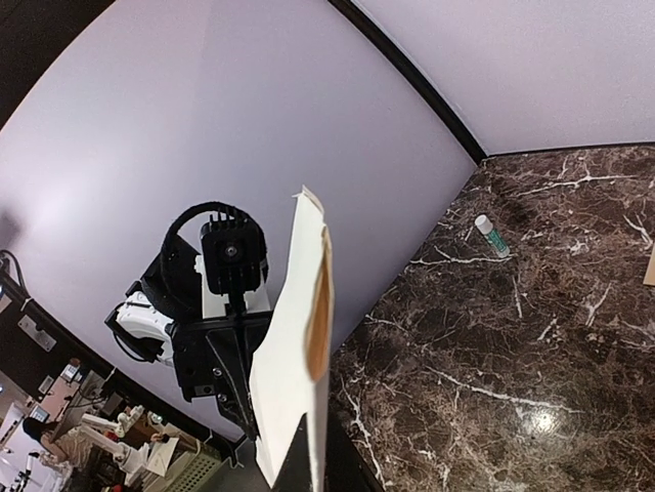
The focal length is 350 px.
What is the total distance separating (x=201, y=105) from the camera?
2.208 feet

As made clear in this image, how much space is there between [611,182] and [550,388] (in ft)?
1.192

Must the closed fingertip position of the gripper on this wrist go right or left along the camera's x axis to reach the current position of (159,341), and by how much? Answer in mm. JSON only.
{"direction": "left", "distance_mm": 264}

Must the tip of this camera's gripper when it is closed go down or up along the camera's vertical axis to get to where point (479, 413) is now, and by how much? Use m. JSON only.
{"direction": "down", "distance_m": 0.170}

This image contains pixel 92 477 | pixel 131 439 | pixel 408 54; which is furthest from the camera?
pixel 92 477

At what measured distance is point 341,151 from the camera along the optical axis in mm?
775

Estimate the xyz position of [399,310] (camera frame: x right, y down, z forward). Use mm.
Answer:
(168, 130, 701)

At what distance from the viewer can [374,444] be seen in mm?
495

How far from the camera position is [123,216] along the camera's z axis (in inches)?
25.69

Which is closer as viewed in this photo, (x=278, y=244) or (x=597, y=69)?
(x=597, y=69)

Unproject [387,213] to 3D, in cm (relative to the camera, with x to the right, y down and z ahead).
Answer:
(16.5, -7.8, 82.3)

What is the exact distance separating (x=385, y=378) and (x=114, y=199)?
0.641 m

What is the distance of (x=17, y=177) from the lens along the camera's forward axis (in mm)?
562

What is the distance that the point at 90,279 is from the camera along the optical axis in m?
0.642

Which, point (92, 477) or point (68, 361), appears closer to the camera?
point (68, 361)

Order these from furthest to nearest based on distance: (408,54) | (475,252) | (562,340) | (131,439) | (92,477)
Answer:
(92,477)
(131,439)
(408,54)
(475,252)
(562,340)

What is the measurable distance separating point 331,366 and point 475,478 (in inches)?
17.41

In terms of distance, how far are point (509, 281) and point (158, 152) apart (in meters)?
0.707

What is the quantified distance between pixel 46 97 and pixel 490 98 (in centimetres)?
99.2

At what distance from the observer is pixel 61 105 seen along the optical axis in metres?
0.575

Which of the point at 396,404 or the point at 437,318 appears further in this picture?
the point at 437,318

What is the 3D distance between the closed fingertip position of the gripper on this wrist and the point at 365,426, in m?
0.518

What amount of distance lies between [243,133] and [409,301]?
19.43 inches

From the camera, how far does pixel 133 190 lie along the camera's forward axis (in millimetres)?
653

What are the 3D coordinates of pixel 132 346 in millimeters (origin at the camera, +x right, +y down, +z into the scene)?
(-305, 164, 506)

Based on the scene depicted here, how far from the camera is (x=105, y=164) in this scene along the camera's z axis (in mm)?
627

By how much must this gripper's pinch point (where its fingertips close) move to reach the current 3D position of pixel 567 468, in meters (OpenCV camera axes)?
(0.264, 0.183, 0.161)
